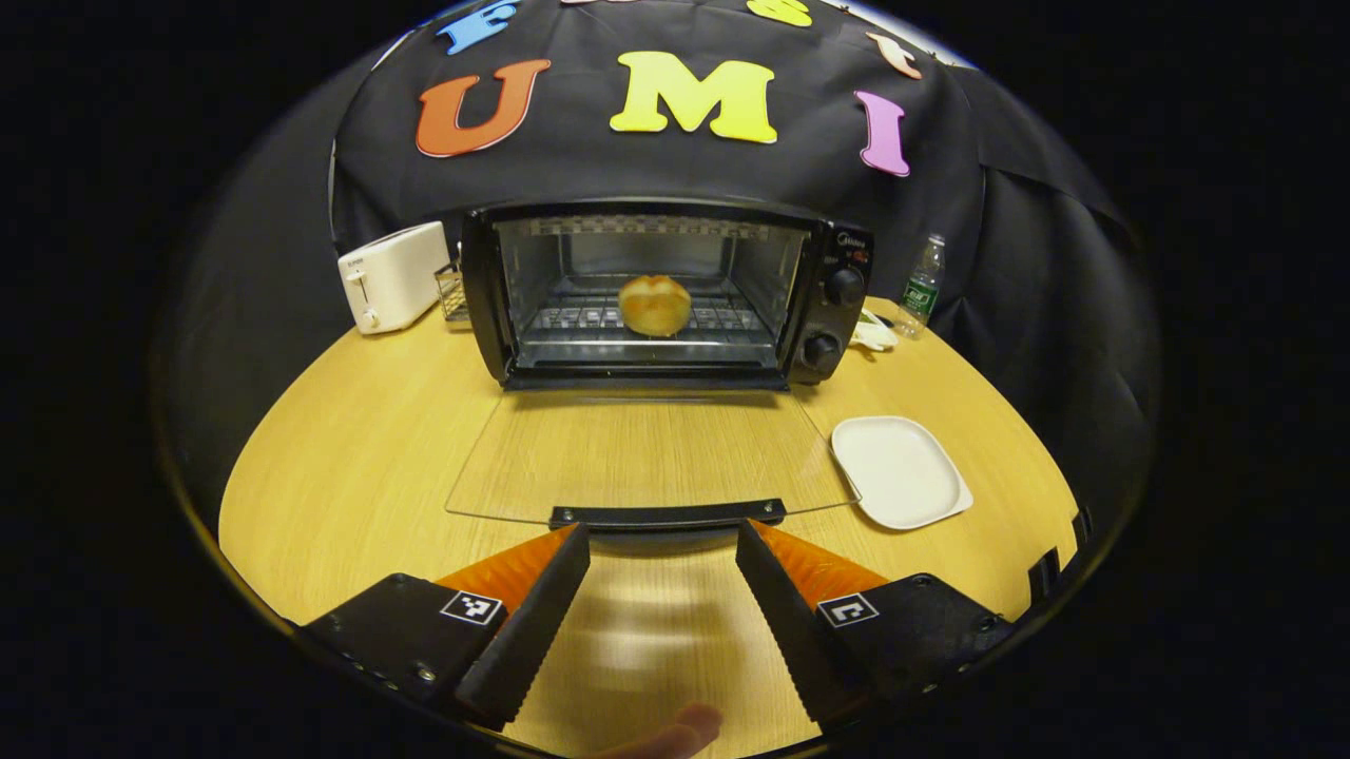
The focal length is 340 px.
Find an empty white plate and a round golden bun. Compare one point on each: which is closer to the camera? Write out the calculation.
Empty white plate: at (900, 484), depth: about 23.1 cm
Round golden bun: at (654, 305), depth: about 28.4 cm
Comparison: 23.1 < 28.4
Closer to the camera: empty white plate
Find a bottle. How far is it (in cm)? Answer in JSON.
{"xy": [922, 286], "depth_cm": 39.6}
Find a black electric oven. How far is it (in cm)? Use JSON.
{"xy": [844, 306], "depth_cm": 25.1}
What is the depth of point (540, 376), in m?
0.29
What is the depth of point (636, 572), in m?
0.18
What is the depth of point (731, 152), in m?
0.49
